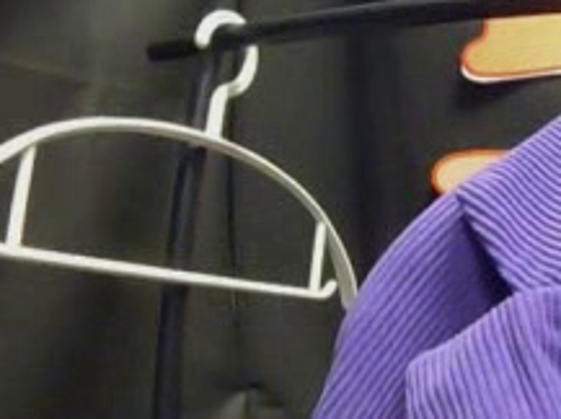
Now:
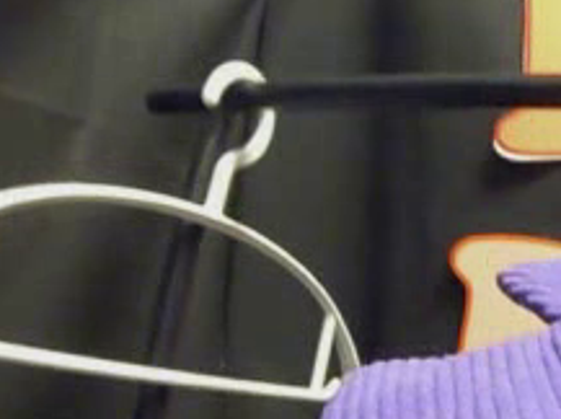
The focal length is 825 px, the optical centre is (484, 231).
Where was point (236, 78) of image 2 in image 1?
[222, 24]
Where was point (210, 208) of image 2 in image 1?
[209, 133]
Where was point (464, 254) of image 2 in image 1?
[441, 171]
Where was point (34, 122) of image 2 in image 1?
[45, 87]
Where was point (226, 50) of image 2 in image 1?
[210, 4]
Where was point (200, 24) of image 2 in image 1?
out of view
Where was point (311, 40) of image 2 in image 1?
out of view
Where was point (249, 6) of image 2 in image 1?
out of view
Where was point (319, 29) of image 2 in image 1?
out of view
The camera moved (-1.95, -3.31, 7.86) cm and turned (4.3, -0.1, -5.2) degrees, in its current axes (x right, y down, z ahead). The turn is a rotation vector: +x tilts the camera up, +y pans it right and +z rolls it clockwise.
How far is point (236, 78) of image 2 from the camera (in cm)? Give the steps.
Match in image 1: (222, 24)
Lens distortion: too large to triangulate
Depth ≈ 41.2 cm
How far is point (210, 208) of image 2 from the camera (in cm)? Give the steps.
Match in image 1: (209, 133)
Lens distortion: too large to triangulate
Depth ≈ 40.8 cm
